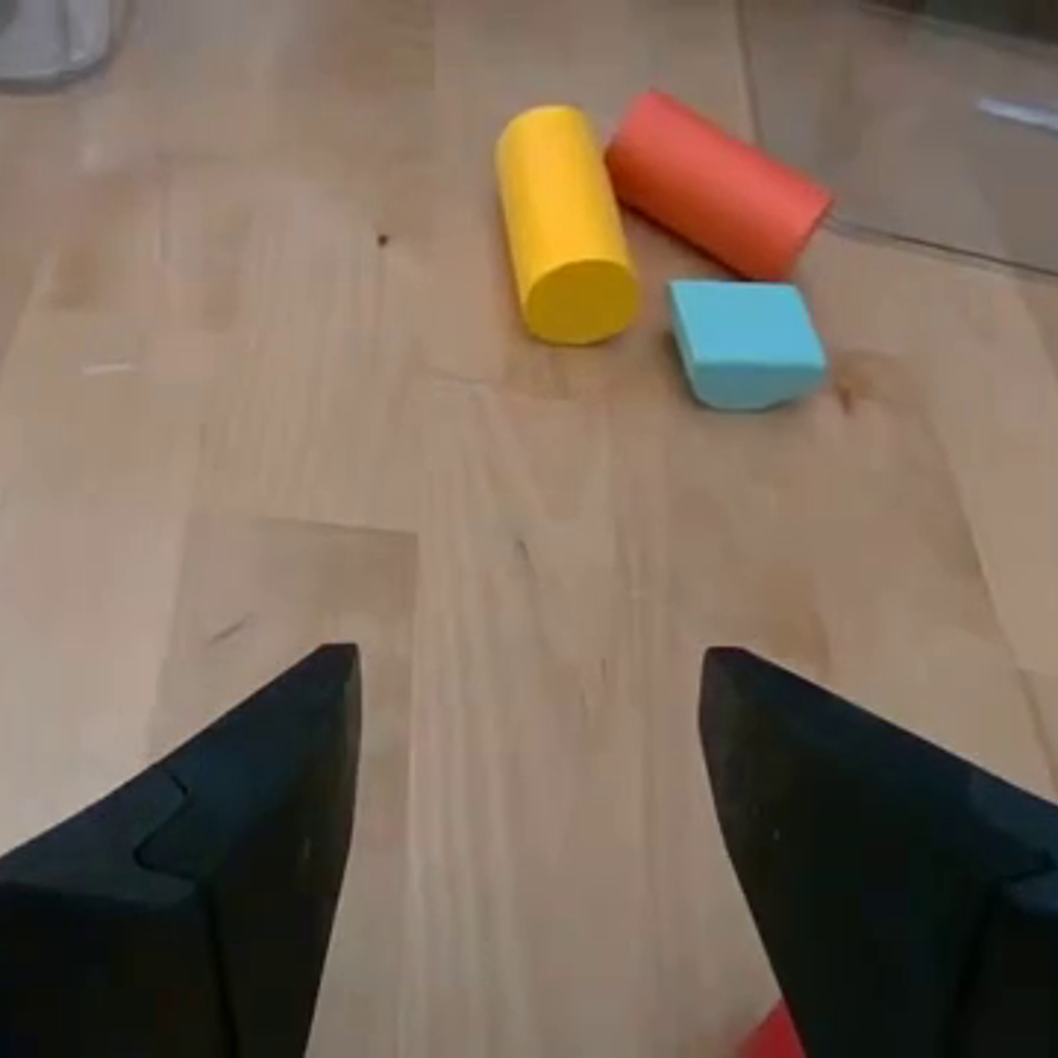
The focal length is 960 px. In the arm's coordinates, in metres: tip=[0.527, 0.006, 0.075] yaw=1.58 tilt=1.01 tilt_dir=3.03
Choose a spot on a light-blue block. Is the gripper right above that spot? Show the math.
Light-blue block: pixel (742, 336)
Where the gripper would land: (427, 892)
Offset right in the picture ~ 0.072 m
Offset up in the picture ~ 0.129 m
Picture right, in the arm's axes = (cos(yaw), sin(yaw)) = (cos(1.58), sin(1.58)) = (-0.009, 1.000)
Picture up, in the arm's axes = (-sin(yaw), cos(yaw)) = (-1.000, -0.009)
Move = offset right * picture right + offset up * picture up = 0.072 * (-0.009, 1.000) + 0.129 * (-1.000, -0.009) = (-0.130, 0.071) m
Goal = tip + move = (0.527, 0.006) + (-0.130, 0.071) = (0.397, 0.077) m
Length of the move = sqrt((-0.130)**2 + 0.071**2) = 0.148 m
Lined up (within 0.02 m)? 0.148 >= 0.02, so no
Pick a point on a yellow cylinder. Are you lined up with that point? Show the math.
Yellow cylinder: pixel (562, 218)
Where the gripper would land: (427, 892)
Offset right in the picture ~ 0.025 m
Offset up in the picture ~ 0.152 m
Picture right, in the arm's axes = (cos(yaw), sin(yaw)) = (cos(1.58), sin(1.58)) = (-0.009, 1.000)
Picture up, in the arm's axes = (-sin(yaw), cos(yaw)) = (-1.000, -0.009)
Move = offset right * picture right + offset up * picture up = 0.025 * (-0.009, 1.000) + 0.152 * (-1.000, -0.009) = (-0.152, 0.024) m
Goal = tip + move = (0.527, 0.006) + (-0.152, 0.024) = (0.375, 0.030) m
Length of the move = sqrt((-0.152)**2 + 0.024**2) = 0.154 m
Lined up (within 0.02 m)? 0.154 >= 0.02, so no
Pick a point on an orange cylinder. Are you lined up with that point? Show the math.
Orange cylinder: pixel (715, 177)
Where the gripper would land: (427, 892)
Offset right in the picture ~ 0.071 m
Offset up in the picture ~ 0.182 m
Picture right, in the arm's axes = (cos(yaw), sin(yaw)) = (cos(1.58), sin(1.58)) = (-0.009, 1.000)
Picture up, in the arm's axes = (-sin(yaw), cos(yaw)) = (-1.000, -0.009)
Move = offset right * picture right + offset up * picture up = 0.071 * (-0.009, 1.000) + 0.182 * (-1.000, -0.009) = (-0.183, 0.069) m
Goal = tip + move = (0.527, 0.006) + (-0.183, 0.069) = (0.344, 0.075) m
Length of the move = sqrt((-0.183)**2 + 0.069**2) = 0.196 m
Lined up (within 0.02 m)? 0.196 >= 0.02, so no
